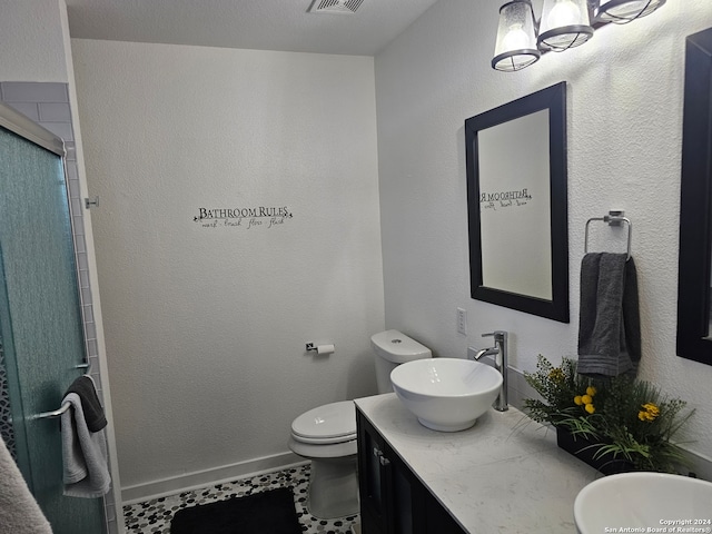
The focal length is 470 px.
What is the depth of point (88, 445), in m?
1.442
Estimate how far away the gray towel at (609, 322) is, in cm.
127.2
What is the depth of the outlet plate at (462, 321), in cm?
209.4
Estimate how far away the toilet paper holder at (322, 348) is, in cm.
280.1
